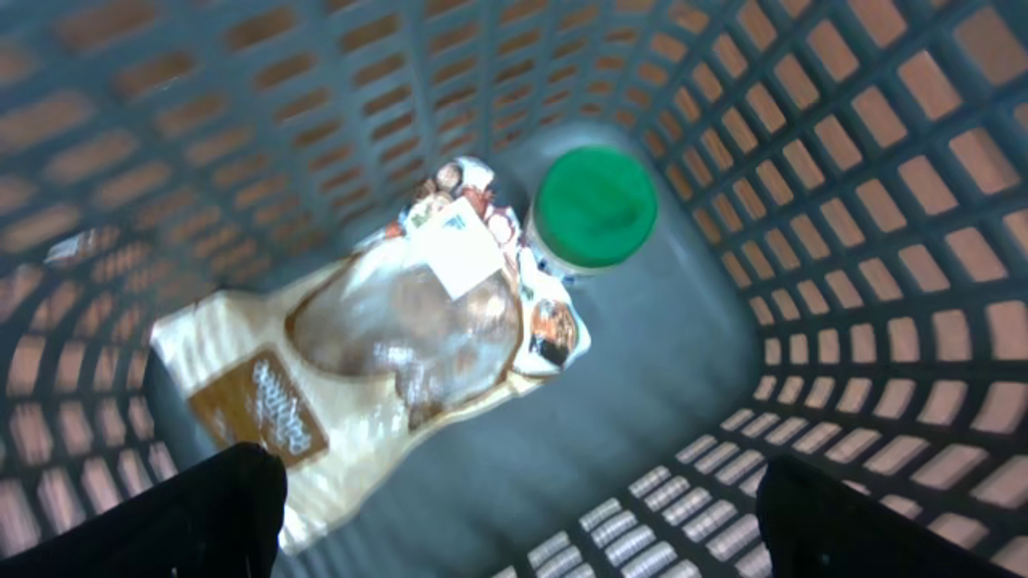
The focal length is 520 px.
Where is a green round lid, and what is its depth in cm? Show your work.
Location: (595, 211)
Endpoints: (568, 262), (622, 155)
Apparent size = √((622 − 568)² + (262 − 155)²) = 120 px
Real size ≈ 6.7 cm
Depth = focal length × real size ÷ apparent size = 520 × 6.7 ÷ 120 = 29.0 cm
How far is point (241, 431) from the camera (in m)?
0.301
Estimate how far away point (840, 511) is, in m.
0.073
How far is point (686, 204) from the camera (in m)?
0.361
